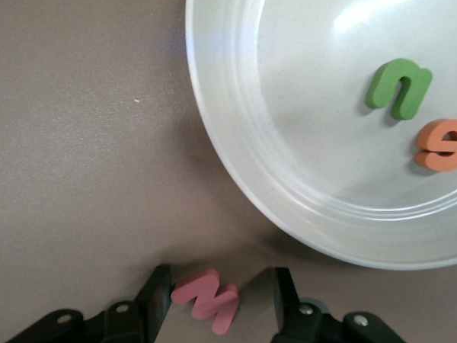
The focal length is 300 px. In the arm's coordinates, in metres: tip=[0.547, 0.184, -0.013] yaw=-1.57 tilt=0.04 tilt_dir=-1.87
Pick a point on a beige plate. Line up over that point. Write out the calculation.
Beige plate: at (249, 167)
Where the gripper would land: (223, 282)
Error right in the picture ~ 0.012 m
Error up in the picture ~ 0.067 m
Picture right, in the arm's axes = (cos(yaw), sin(yaw)) = (cos(-1.57), sin(-1.57)) = (0.001, -1.000)
Picture up, in the arm's axes = (-sin(yaw), cos(yaw)) = (1.000, 0.001)
Move = error right * picture right + error up * picture up = 0.012 * (0.001, -1.000) + 0.067 * (1.000, 0.001) = (0.067, -0.012) m
Target = tip + move = (0.547, 0.184) + (0.067, -0.012) = (0.614, 0.172) m
Distance to move = sqrt(0.067**2 + (-0.012)**2) = 0.068 m
Lined up already (within 0.02 m)? 0.068 >= 0.02, so no
